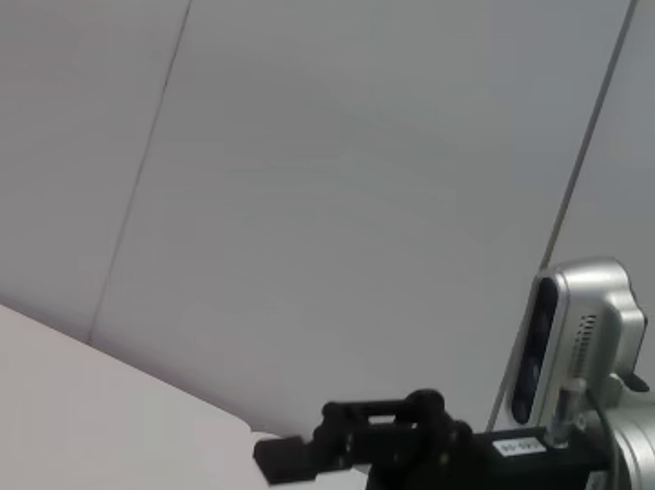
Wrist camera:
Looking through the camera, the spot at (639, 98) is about 32.9 inches away.
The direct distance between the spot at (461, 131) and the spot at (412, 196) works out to 2.6 inches.
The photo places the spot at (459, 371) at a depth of 35.2 inches.
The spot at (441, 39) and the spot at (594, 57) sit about 4.8 inches from each other.
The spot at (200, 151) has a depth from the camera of 38.2 inches.
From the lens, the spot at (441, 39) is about 35.0 inches away.
